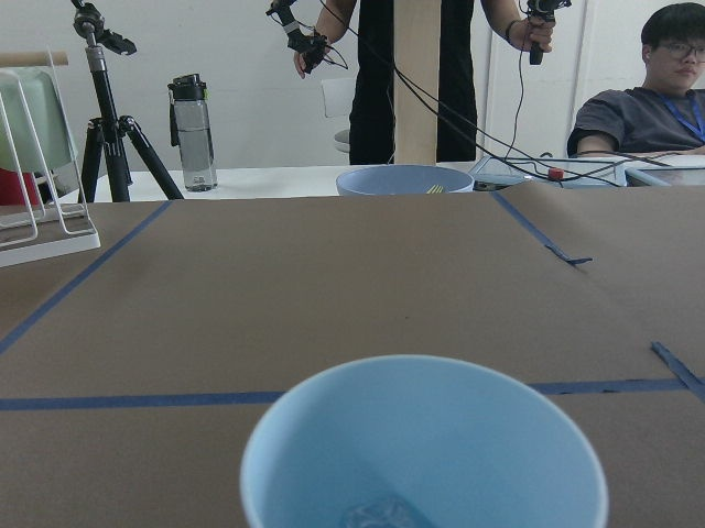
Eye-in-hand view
Of the two, the spot at <63, 400> and the spot at <522, 37>, the farther is the spot at <522, 37>.
The spot at <3, 312> appears at a camera distance of 36.8 cm.
As the crow flies, the spot at <3, 312> to the spot at <592, 363> is 39.7 cm.
Along the camera's viewing axis, the spot at <190, 469> is 22.6 cm out.
The direct distance between the spot at <564, 161> and the spot at <522, 37> works out to 41.6 cm.
From the viewpoint of this photo, the spot at <592, 363> is 29.2 cm away.
In the depth comparison of the spot at <36, 461> and the spot at <564, 161>, the closer one is the spot at <36, 461>.
